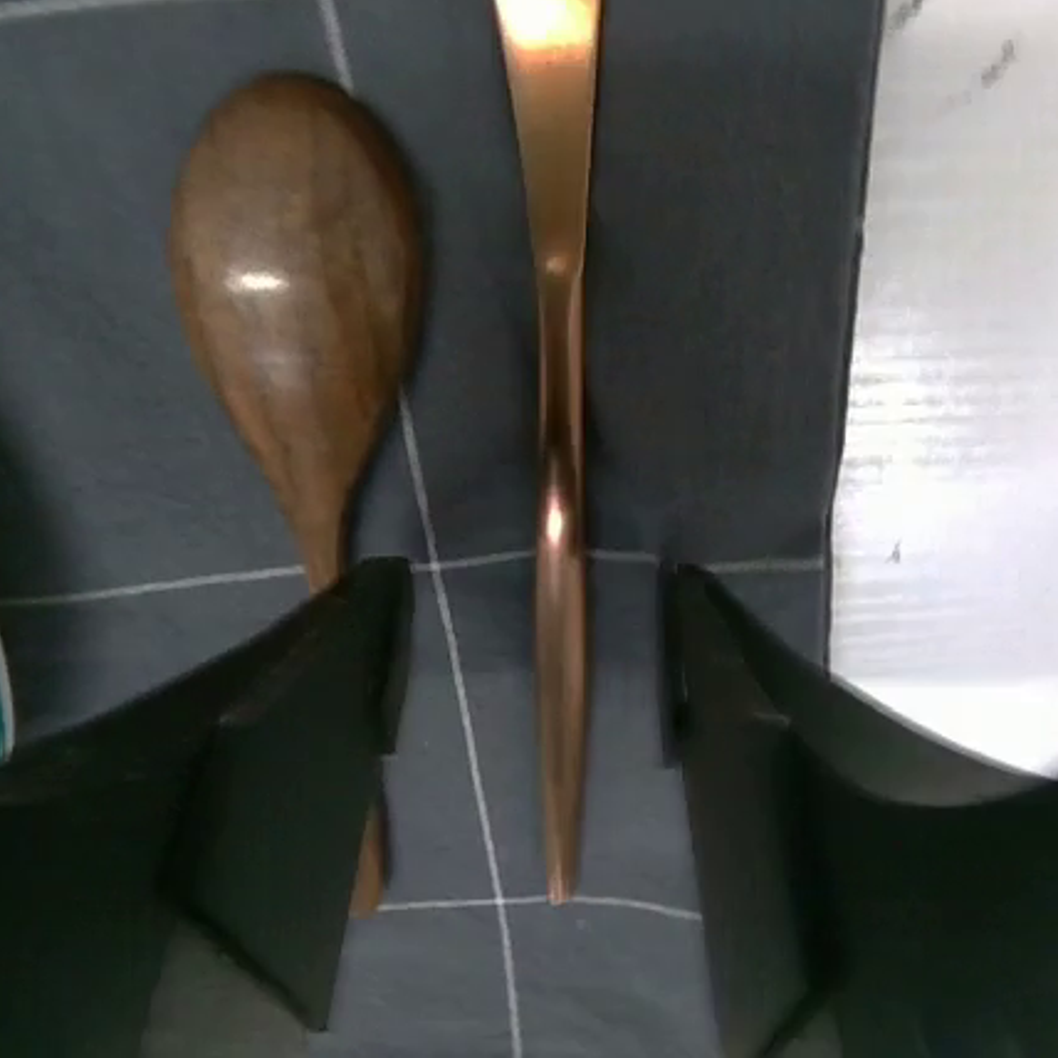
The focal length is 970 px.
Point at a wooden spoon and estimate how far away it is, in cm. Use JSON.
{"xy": [295, 228], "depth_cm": 12.2}
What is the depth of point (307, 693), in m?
0.099
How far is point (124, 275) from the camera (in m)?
0.133
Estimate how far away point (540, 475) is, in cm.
14.8
